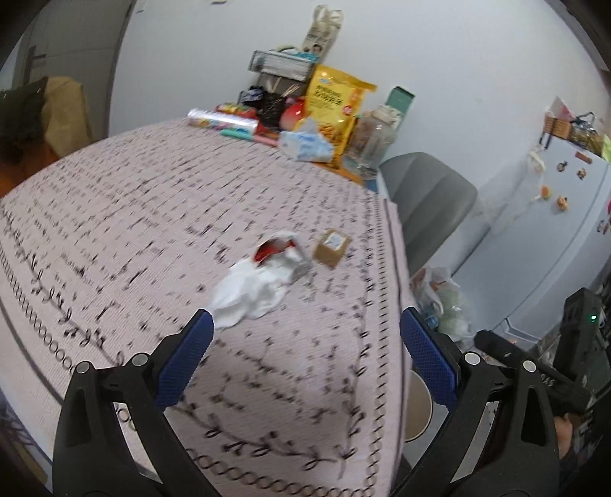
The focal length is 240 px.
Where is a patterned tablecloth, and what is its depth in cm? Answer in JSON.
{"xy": [115, 229], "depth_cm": 20.8}
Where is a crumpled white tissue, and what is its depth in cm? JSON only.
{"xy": [248, 292], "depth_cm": 18.9}
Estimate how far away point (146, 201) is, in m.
0.262
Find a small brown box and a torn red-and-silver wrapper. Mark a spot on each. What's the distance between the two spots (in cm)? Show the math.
Small brown box: at (331, 249), depth ~ 28.4 cm
Torn red-and-silver wrapper: at (280, 254), depth ~ 24.3 cm
Offset in the image plane ~ 5.7 cm
Depth offset = 28.4 - 24.3 = 4.1 cm
Total distance = sqrt(offset in the image plane**2 + depth offset**2) = sqrt(5.7**2 + 4.1**2) = 7.0 cm
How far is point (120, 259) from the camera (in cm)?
18.7
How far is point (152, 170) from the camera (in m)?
0.321
